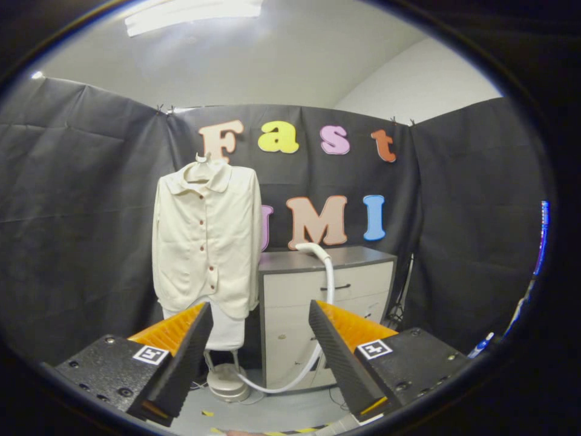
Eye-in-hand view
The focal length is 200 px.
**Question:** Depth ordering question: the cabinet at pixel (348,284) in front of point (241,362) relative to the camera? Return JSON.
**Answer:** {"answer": true}

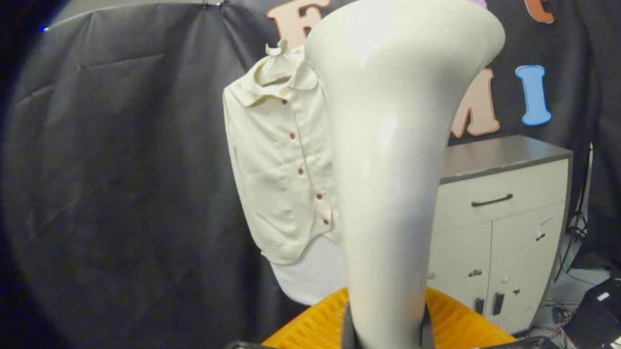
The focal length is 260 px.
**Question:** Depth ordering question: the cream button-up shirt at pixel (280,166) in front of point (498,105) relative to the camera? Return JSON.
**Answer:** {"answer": true}

